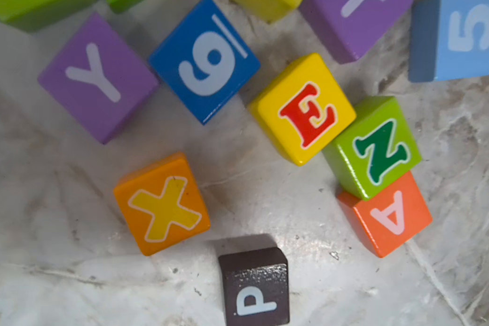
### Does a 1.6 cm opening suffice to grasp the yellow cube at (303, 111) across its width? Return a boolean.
false

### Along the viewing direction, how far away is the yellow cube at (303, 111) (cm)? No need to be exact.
12 cm

